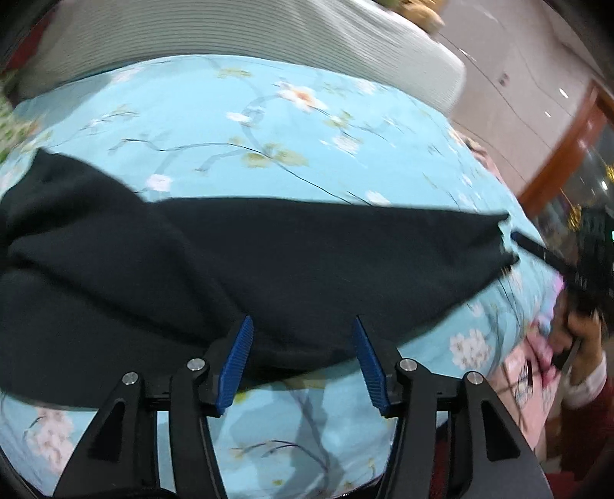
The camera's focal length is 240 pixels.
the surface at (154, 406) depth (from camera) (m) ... 0.062
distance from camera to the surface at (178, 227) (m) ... 0.163
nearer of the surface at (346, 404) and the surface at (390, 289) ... surface at (346, 404)
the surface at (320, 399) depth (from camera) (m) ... 0.151
